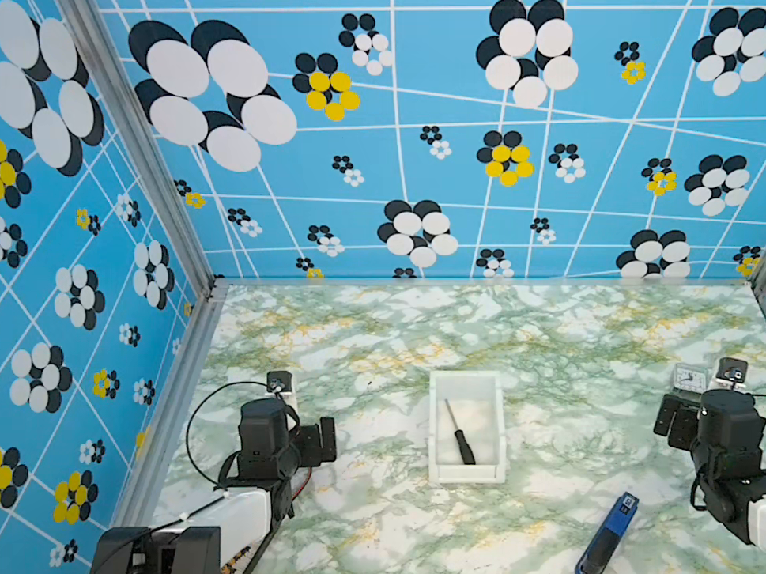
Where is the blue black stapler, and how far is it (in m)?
(590, 565), 0.817 m
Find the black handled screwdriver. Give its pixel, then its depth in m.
(468, 455), 0.961 m
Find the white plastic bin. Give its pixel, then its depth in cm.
(475, 398), 106.3 cm
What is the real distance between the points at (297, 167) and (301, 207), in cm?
9.2
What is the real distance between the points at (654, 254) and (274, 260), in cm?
79.7
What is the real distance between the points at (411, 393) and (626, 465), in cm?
38.9
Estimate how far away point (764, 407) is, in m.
1.026
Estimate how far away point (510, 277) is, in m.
1.267
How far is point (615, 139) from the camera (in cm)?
102.1
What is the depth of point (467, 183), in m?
1.094
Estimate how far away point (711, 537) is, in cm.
88.3
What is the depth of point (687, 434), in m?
0.815
